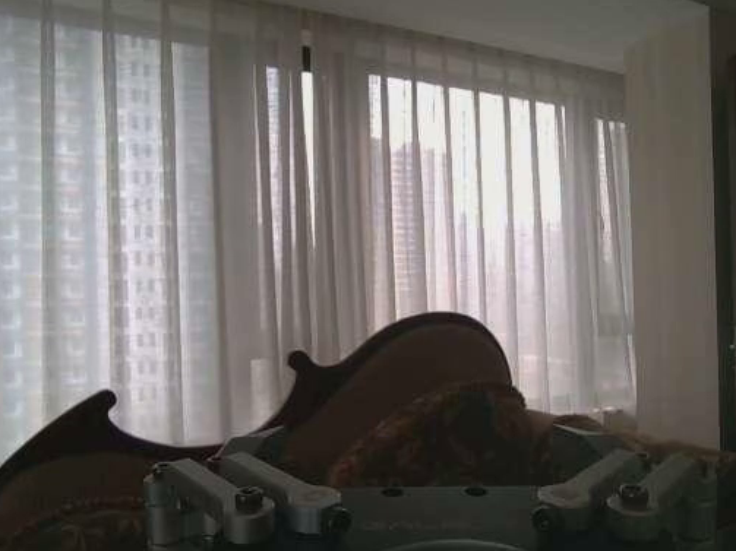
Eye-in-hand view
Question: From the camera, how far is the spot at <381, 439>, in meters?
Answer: about 1.581 meters

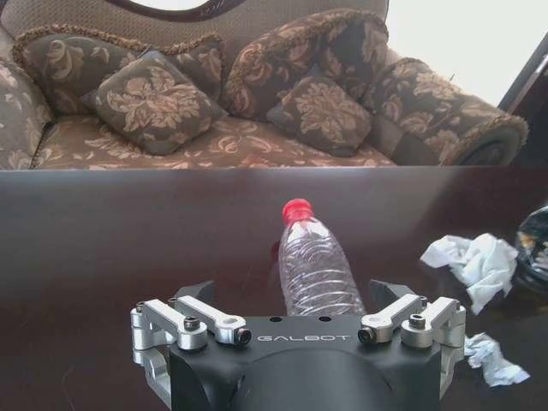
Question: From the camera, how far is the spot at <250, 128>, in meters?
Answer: about 1.298 meters

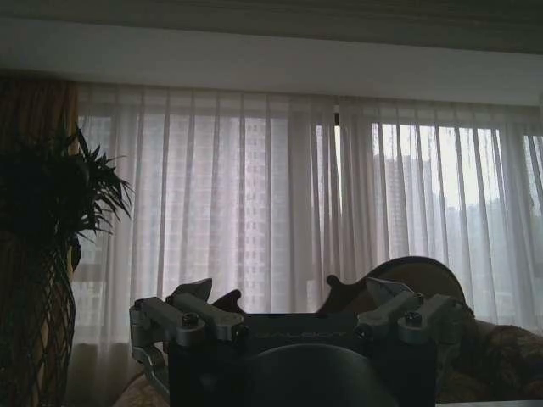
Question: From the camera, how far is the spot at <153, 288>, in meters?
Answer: about 2.260 meters

